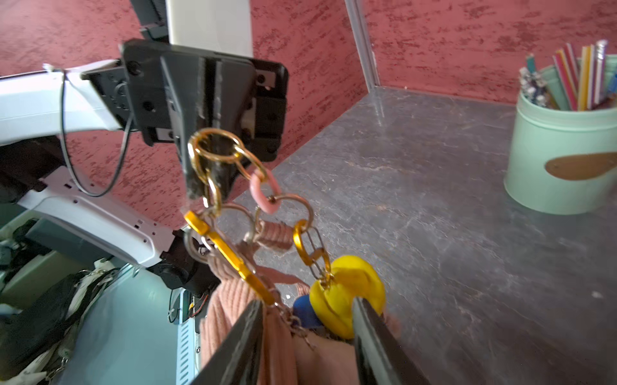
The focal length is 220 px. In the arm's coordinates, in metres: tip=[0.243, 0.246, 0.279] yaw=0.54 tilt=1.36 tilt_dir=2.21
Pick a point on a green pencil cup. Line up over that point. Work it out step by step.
Green pencil cup: pixel (553, 134)
Going straight down, the gripper lands: below the picture
Offset right in the picture ≈ 0.249 m
Offset up in the picture ≈ 0.185 m
Picture right, in the arm's axes = (cos(yaw), sin(yaw)) = (cos(0.54), sin(0.54)) = (0.858, 0.514)
Picture up, in the arm's axes = (-sin(yaw), cos(yaw)) = (-0.514, 0.858)
Move = offset right · picture right + offset up · picture up = 0.249 · (0.858, 0.514) + 0.185 · (-0.514, 0.858) = (0.119, 0.287) m
New position = tip + move = (0.243, 0.246) + (0.119, 0.287) = (0.362, 0.533) m
Length of the move = √(0.119² + 0.287²) = 0.311 m
Already lined up (within 0.02 m)? 0.311 ≥ 0.02, so no
